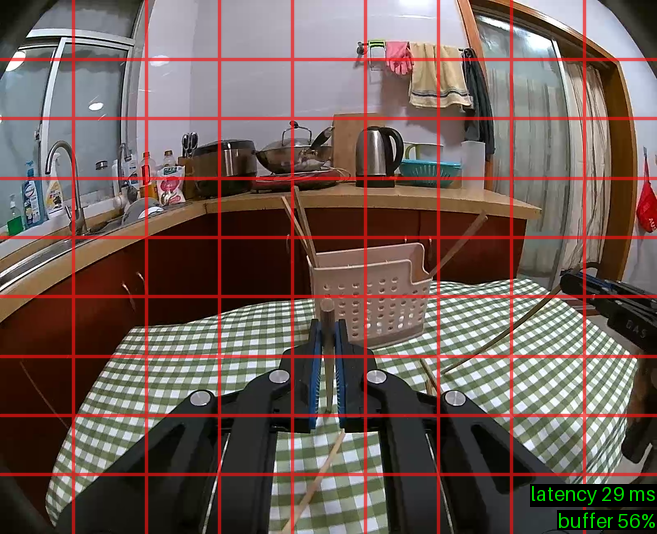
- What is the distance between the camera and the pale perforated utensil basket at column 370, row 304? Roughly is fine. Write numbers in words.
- thirty-five centimetres
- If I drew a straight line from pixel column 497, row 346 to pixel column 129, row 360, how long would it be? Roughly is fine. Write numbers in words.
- sixty-four centimetres
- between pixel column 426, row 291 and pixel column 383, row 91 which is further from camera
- pixel column 383, row 91
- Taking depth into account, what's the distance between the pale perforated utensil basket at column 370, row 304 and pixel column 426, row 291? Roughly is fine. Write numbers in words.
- ten centimetres
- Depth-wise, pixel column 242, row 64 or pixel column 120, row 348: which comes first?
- pixel column 120, row 348
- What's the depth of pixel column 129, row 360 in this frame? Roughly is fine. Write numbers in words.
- thirty-three centimetres
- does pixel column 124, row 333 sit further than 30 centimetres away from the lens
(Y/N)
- Y
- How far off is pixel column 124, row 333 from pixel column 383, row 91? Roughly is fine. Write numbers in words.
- one hundred forty centimetres
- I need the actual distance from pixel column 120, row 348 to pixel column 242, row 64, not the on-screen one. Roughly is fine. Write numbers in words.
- one hundred fifty-one centimetres
